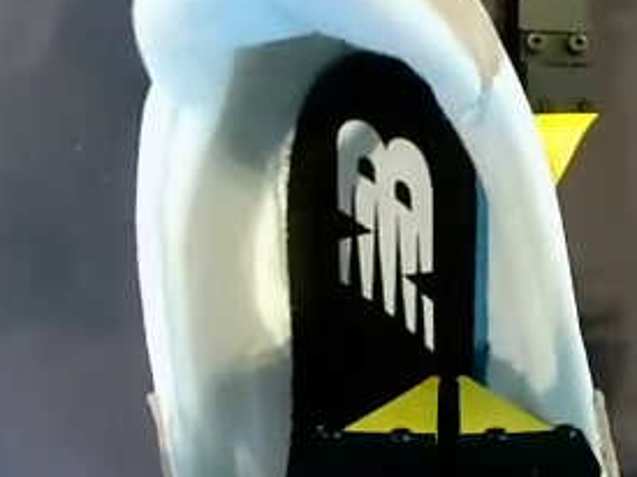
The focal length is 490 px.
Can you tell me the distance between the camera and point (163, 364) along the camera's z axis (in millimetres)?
99

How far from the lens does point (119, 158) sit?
7.46 inches

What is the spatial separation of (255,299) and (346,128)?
5.2 cm

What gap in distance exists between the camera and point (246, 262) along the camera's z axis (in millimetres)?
128

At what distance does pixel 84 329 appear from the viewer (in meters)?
0.20

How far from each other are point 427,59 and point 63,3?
0.21 meters

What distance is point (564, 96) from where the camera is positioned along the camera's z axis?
10.9cm

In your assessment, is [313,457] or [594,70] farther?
[594,70]

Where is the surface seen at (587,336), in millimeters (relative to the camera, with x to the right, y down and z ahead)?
(94, 38, 154)

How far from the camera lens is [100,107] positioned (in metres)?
0.19

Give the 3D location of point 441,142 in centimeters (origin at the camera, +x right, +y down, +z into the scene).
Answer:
(3.0, -2.4, 11.5)

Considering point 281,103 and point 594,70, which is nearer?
point 281,103

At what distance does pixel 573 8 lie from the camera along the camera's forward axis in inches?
4.12

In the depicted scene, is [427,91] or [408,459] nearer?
[408,459]

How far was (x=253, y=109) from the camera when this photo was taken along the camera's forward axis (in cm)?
11.2

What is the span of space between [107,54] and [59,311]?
0.12 meters

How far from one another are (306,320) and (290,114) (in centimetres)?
5.6
